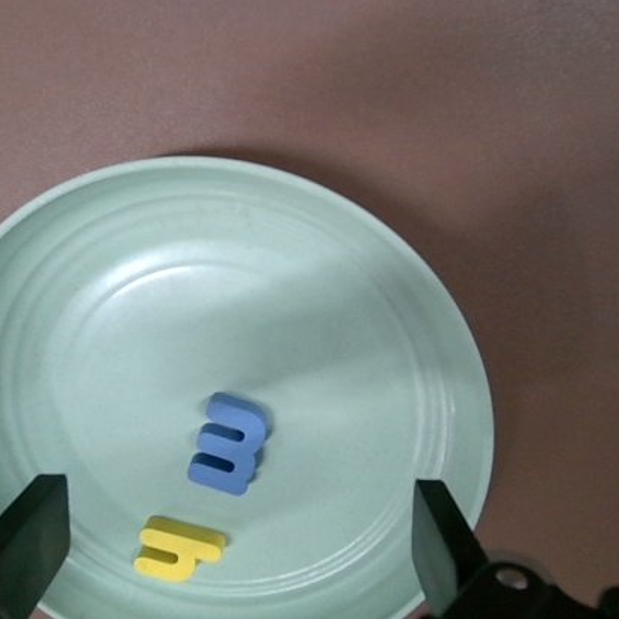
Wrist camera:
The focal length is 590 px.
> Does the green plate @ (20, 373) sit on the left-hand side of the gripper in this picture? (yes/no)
Yes.
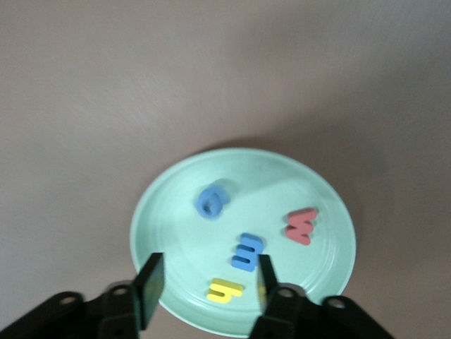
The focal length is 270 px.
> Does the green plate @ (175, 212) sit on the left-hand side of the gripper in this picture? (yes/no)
Yes.
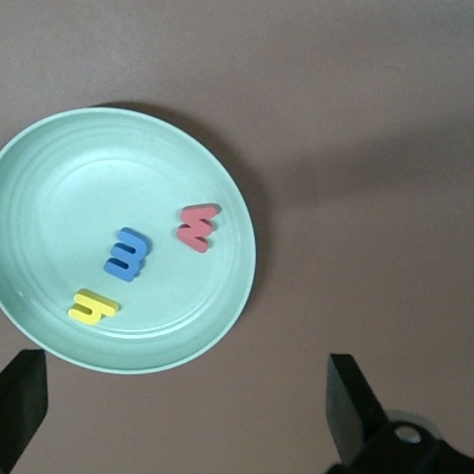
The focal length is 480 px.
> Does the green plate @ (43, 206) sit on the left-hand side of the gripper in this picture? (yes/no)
Yes.
